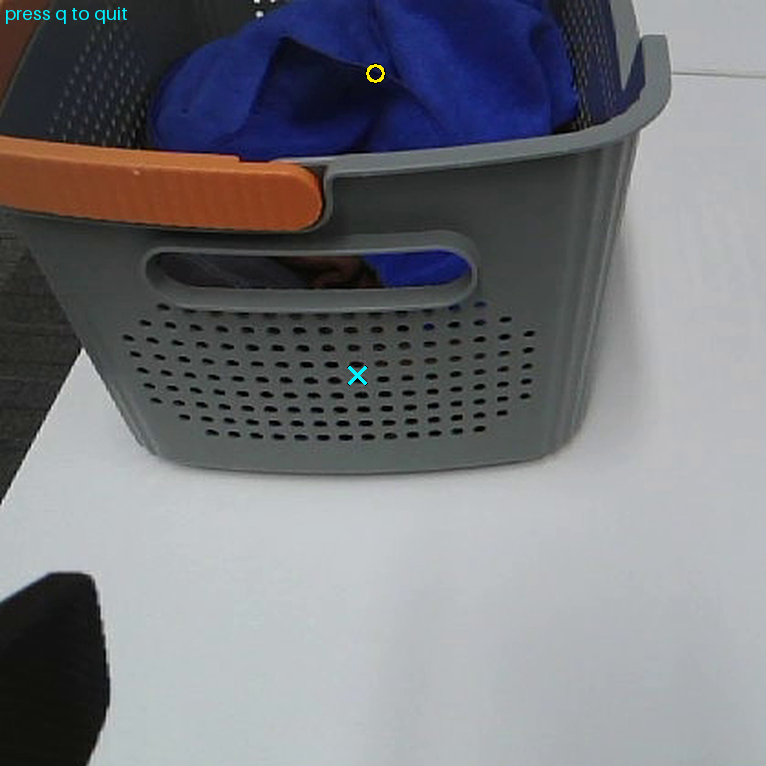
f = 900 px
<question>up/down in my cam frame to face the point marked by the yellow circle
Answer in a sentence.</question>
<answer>Seen from the hand camera, aiming at the point marked by the yellow circle calls for a shift up.</answer>
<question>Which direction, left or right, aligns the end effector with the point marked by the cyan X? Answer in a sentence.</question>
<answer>The lateral correction needed for the point marked by the cyan X is to the left.</answer>
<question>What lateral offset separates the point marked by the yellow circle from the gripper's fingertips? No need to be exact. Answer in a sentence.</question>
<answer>The lateral move that lines the hand up with the point marked by the yellow circle is 0.04 m to the left.</answer>
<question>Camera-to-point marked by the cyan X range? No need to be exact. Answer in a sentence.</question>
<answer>In this image, the depth of the point marked by the cyan X is roughly 0.38 m.</answer>
